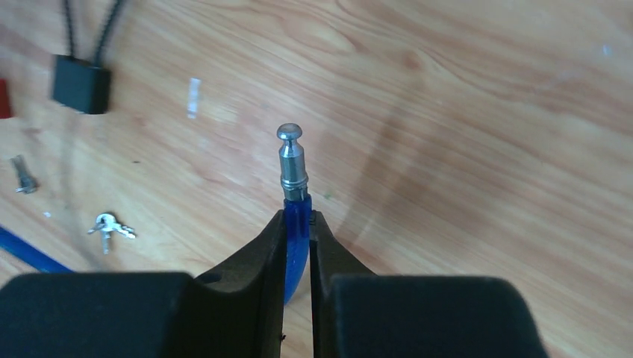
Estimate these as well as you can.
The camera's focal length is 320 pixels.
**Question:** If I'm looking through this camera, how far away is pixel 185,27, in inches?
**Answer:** 7.8

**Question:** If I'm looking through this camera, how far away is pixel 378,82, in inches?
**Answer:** 6.8

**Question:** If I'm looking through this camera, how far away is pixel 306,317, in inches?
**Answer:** 8.8

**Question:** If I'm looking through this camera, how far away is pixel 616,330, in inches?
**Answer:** 6.7

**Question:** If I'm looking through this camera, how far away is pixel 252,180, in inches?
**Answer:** 8.3

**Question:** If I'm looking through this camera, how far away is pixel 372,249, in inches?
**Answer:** 7.8

